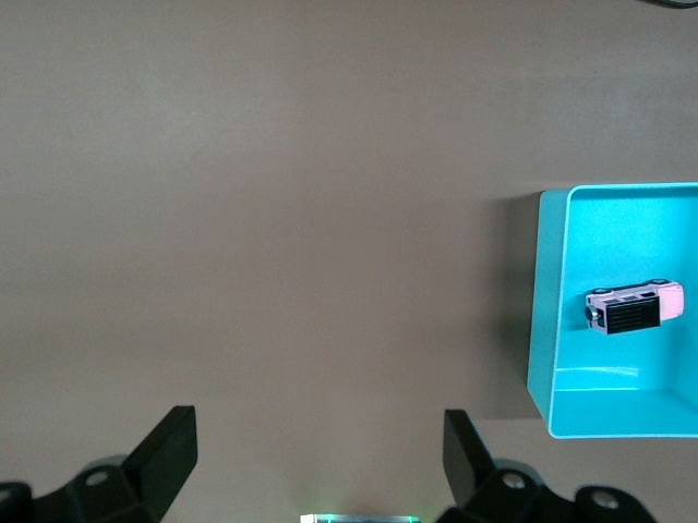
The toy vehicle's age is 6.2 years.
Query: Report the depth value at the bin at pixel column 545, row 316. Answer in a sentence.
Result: The depth is 56.1 cm.
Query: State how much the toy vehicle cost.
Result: Can't tell from the photo
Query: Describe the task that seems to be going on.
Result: A robot gripper seems to be putting a toy vehicle into a container or picking it out.
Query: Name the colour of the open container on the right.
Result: Bright blue
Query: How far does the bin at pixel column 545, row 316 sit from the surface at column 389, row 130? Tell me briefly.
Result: Just about 32.4 cm.
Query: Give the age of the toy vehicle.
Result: 6.2 years
